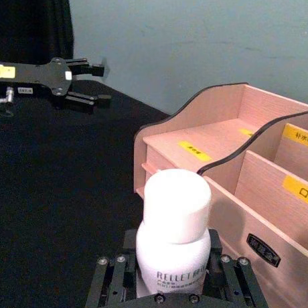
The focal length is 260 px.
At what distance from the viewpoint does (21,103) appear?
64.9cm

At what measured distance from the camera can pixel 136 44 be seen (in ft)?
2.21

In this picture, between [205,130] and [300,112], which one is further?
[205,130]

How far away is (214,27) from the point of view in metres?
0.49

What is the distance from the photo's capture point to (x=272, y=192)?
0.821 feet

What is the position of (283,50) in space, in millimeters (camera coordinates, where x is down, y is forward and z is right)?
(-160, 403, 200)

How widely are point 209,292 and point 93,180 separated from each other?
23.2cm

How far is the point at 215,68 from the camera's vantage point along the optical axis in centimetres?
50.9

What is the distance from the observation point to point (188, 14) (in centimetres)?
52.4

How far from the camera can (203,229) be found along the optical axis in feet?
0.42

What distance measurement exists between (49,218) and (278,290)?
0.25 m

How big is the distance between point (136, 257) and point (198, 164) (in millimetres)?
157

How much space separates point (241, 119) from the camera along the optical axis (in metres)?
0.41

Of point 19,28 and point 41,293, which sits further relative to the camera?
point 19,28

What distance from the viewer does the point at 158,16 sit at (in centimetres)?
58.9

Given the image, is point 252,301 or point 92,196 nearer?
point 252,301

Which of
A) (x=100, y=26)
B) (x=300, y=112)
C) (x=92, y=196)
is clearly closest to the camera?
(x=300, y=112)

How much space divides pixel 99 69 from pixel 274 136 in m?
0.27

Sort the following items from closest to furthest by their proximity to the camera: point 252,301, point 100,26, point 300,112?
point 252,301 → point 300,112 → point 100,26

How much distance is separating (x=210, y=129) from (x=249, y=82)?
0.519 feet

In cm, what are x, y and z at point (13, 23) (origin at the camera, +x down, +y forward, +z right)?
(-41.5, 84.1, -44.7)

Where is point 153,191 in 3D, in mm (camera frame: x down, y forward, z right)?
(18, 124, 0)

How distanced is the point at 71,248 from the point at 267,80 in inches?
15.26
